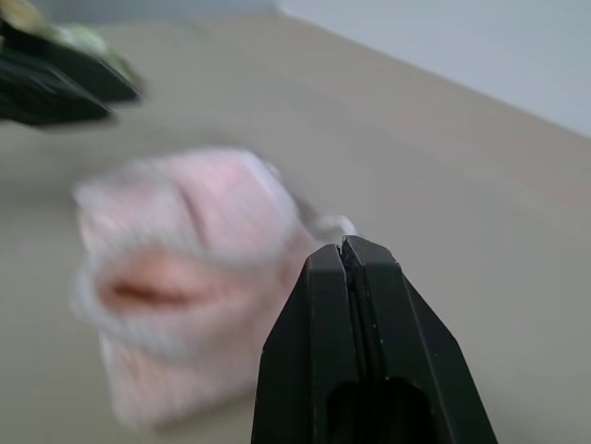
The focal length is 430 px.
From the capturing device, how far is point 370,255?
0.261 ft

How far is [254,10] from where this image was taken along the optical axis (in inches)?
32.61

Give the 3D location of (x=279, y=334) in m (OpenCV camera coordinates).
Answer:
(-0.002, 0.018, 0.066)

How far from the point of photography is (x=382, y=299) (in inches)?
2.67

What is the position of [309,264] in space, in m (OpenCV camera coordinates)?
(0.003, 0.008, 0.078)

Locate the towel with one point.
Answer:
(178, 288)

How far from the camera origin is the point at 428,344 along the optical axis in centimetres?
6.4

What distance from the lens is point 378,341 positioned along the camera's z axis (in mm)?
62

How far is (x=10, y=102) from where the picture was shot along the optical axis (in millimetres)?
164

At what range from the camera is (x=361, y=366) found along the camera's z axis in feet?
0.20

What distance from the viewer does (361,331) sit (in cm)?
6.6
